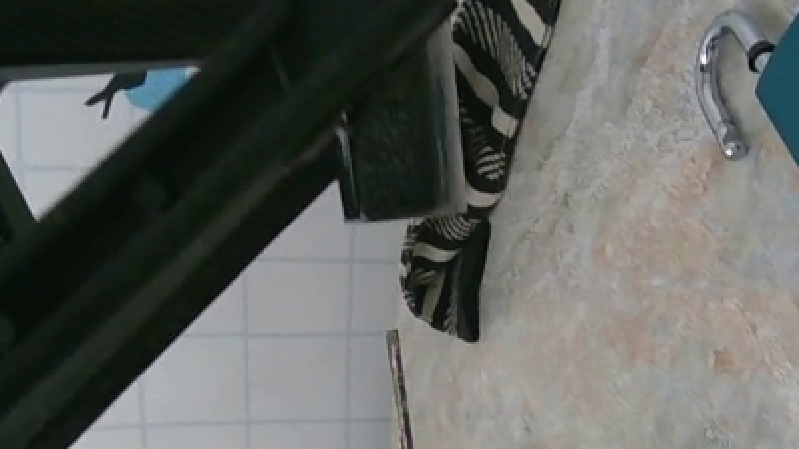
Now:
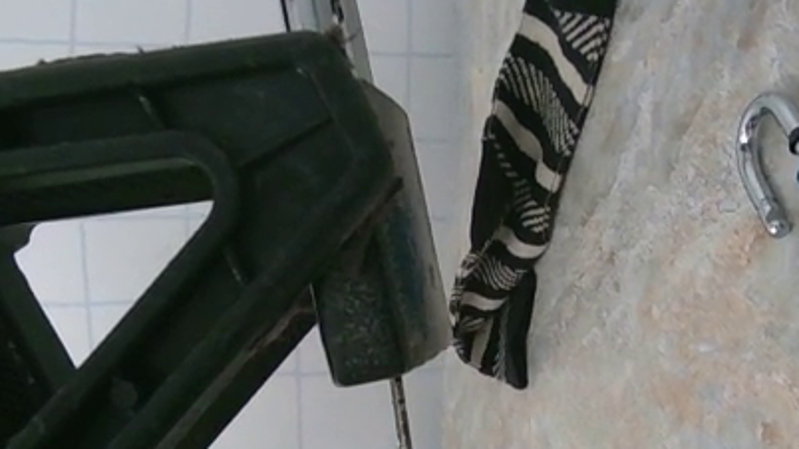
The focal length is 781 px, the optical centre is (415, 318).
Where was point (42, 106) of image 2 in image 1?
moved
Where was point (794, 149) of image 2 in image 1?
[753, 66]
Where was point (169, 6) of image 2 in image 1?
out of view
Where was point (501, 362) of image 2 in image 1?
[453, 316]
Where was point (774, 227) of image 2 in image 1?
[730, 149]
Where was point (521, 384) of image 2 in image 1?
[473, 337]
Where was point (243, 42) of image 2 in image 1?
moved
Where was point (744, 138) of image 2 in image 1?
[703, 58]
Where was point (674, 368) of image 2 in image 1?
[627, 305]
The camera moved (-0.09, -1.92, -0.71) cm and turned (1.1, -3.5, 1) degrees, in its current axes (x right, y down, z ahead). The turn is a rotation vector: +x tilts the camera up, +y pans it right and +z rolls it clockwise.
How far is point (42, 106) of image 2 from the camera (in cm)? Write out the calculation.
Match in image 1: it moved, so can't triangulate
Estimated depth ≈ 6.6 cm
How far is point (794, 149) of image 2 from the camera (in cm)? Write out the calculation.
Match in image 1: (753, 66)
Lens distortion: small
Corrected for the turn = (753, 66) rotated by (-1.1, 3.5, -1) degrees = (804, 69)
Disparity in y = 69 - 149 = -80 px
Pixels from centre = 69 - 318 = -249 px
Depth = (focal length × move down - pixels from centre × move ahead) / disparity = (781 × (-1.92) - (-249) × (-0.71)) / (-80) = (-1499.52 - 176.79) / (-80) = -1676.31 / (-80) = 21.0 cm
